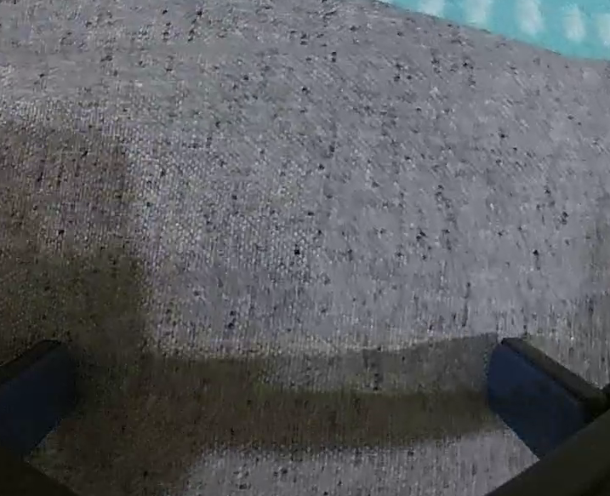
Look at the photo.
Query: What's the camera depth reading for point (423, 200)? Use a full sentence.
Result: Point (423, 200) is at a depth of 0.156 m.
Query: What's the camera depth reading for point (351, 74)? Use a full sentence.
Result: Point (351, 74) is at a depth of 0.166 m.
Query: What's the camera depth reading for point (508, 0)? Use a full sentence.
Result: Point (508, 0) is at a depth of 0.201 m.
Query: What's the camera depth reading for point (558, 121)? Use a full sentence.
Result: Point (558, 121) is at a depth of 0.173 m.
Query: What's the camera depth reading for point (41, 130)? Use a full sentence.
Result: Point (41, 130) is at a depth of 0.150 m.
